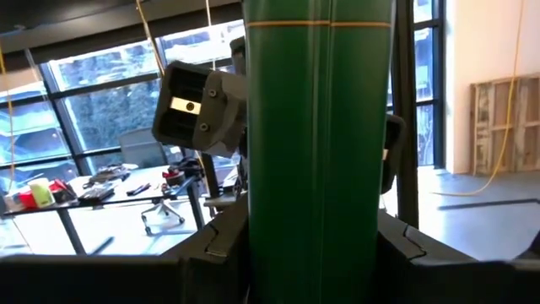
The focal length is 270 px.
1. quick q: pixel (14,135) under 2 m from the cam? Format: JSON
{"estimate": false}
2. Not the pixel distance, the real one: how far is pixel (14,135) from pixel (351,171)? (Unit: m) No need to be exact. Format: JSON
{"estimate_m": 4.8}
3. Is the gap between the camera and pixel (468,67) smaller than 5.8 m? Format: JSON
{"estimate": true}
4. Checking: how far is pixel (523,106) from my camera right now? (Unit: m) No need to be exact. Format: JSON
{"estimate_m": 2.9}
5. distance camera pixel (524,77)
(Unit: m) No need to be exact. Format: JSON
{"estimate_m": 2.8}
